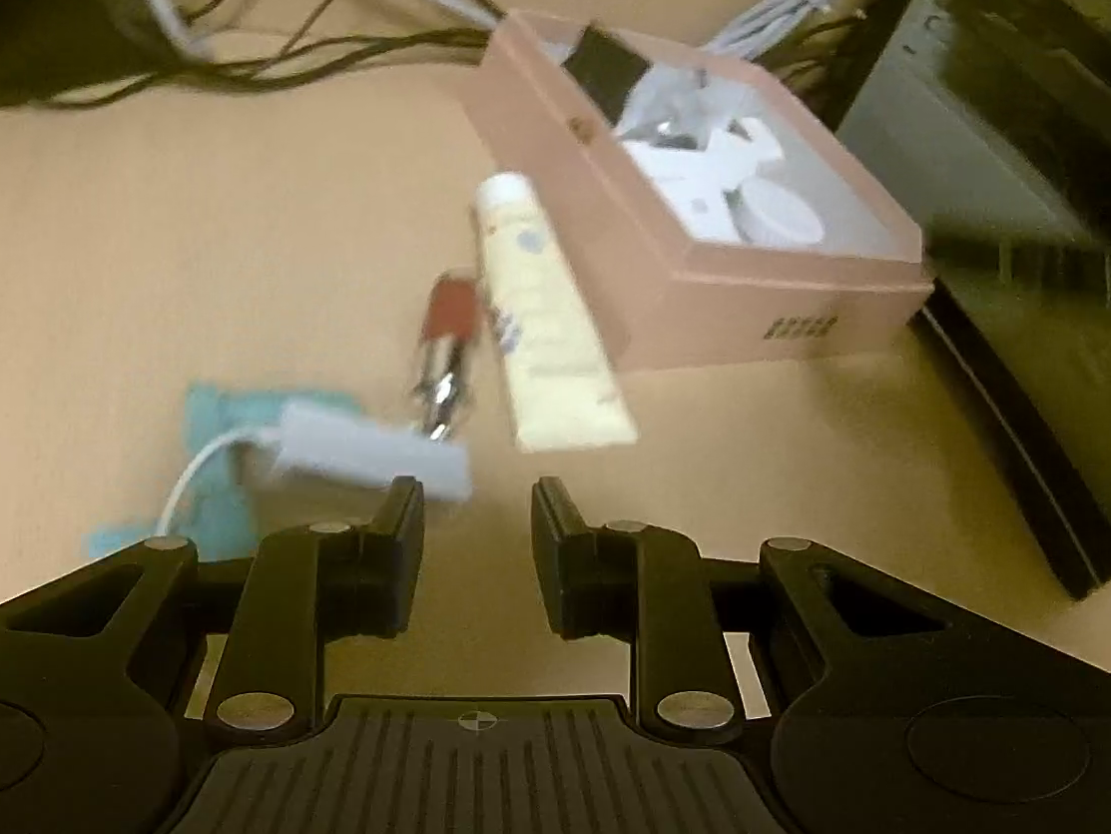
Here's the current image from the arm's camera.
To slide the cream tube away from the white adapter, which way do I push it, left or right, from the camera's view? Right.
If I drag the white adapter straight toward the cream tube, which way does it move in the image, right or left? Right.
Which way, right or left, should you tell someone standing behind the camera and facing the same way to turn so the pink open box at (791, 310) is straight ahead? Right.
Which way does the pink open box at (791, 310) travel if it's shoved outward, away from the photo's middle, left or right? Right.
